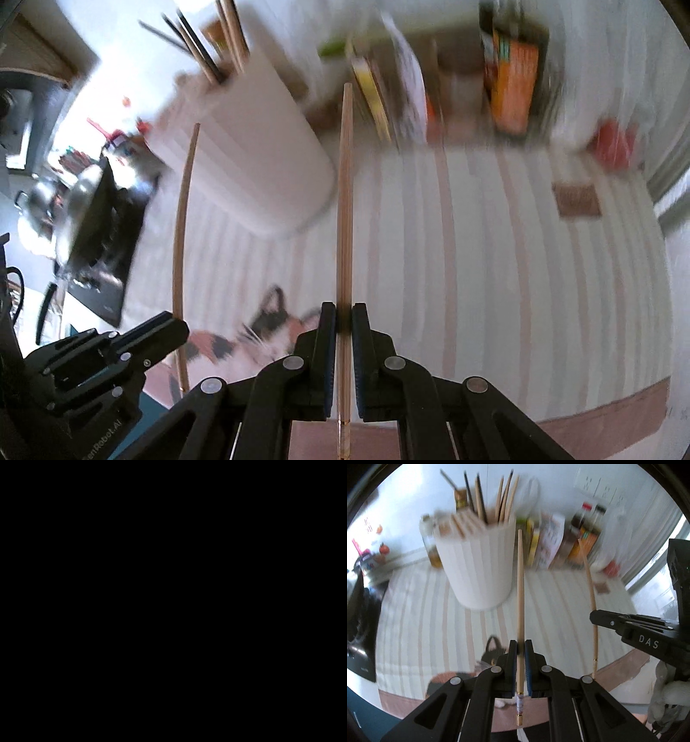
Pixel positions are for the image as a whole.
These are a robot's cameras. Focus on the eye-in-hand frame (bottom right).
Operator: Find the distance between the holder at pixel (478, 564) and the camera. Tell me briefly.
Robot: Approximately 7.3 inches.
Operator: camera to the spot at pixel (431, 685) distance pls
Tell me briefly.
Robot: About 8.4 inches.
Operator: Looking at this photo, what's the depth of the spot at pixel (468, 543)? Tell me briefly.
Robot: 5.8 inches.
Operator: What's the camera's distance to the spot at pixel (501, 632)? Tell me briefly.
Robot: 11.7 inches, roughly.
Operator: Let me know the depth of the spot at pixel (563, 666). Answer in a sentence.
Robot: The spot at pixel (563, 666) sits about 10.8 inches away.
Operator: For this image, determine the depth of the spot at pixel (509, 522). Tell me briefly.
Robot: Roughly 7.0 inches.
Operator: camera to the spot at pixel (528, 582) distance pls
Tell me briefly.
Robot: Depth: 14.6 inches.
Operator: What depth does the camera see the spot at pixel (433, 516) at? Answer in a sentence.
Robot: The spot at pixel (433, 516) sits about 10.3 inches away.
